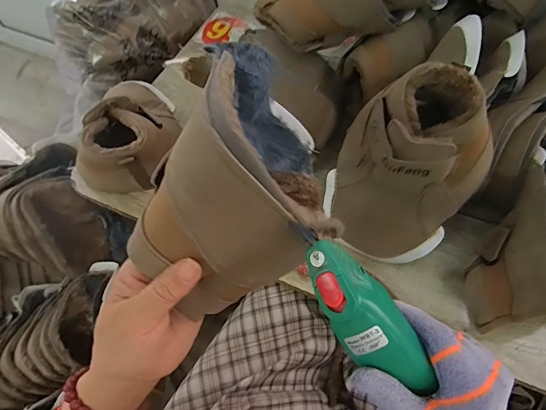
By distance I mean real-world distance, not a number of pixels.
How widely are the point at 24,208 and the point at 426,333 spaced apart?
659 millimetres

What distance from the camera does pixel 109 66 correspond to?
86.2cm

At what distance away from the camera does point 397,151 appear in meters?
0.414

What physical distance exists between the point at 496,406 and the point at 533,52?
1.863 ft

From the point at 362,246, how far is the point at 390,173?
0.372 feet

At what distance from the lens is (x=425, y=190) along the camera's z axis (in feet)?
1.520

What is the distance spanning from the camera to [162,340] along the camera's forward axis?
0.269 meters

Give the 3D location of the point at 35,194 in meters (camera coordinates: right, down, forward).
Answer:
(-0.383, -0.013, 0.667)

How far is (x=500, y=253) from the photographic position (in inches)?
16.42

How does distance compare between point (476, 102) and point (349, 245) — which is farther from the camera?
point (349, 245)

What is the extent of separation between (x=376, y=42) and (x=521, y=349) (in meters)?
0.467

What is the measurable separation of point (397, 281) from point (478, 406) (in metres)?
0.309

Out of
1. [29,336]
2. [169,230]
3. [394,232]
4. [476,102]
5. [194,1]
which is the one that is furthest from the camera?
[194,1]

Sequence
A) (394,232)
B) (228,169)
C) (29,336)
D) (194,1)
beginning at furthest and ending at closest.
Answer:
(194,1)
(29,336)
(394,232)
(228,169)

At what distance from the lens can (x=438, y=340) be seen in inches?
9.41

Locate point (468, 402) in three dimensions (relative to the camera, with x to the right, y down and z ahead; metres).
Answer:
(0.123, 0.124, 0.218)

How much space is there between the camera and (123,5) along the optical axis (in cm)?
87.3

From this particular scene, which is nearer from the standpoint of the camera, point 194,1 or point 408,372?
point 408,372

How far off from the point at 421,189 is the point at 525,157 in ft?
0.454

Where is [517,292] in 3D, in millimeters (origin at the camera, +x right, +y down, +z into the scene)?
(279, 99, 399)

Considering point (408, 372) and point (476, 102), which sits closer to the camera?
point (408, 372)

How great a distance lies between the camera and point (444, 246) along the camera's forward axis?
54.8 centimetres

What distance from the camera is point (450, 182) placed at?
44.6cm
